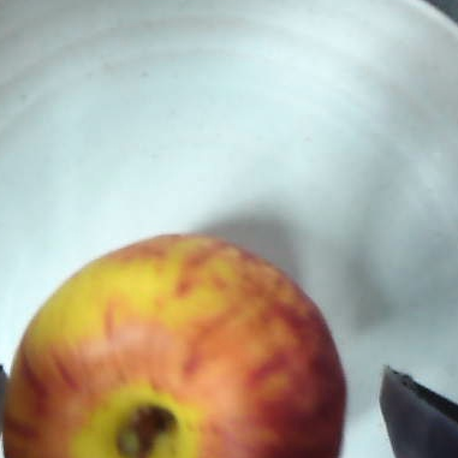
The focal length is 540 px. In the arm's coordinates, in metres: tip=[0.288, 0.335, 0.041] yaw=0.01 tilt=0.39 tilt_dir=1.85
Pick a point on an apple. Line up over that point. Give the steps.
Apple: pixel (174, 451)
Going straight down, the gripper lands at: (206, 380)
Error right in the image ≈ -0.001 m
Error up in the image ≈ -0.005 m
Image right, in the arm's axes = (cos(yaw), sin(yaw)) = (cos(0.01), sin(0.01)) = (1.000, 0.010)
Image up, in the arm's axes = (-sin(yaw), cos(yaw)) = (-0.010, 1.000)
Move = error right × image right + error up × image up = -0.001 × (1.000, 0.010) + (-0.005) × (-0.010, 1.000) = (-0.001, -0.005) m
Target = tip + move = (0.288, 0.335) + (-0.001, -0.005) = (0.287, 0.330) m
Distance to move = √((-0.001)² + (-0.005)²) = 0.005 m
Lined up already (within 0.02 m)? 0.005 < 0.02, so yes
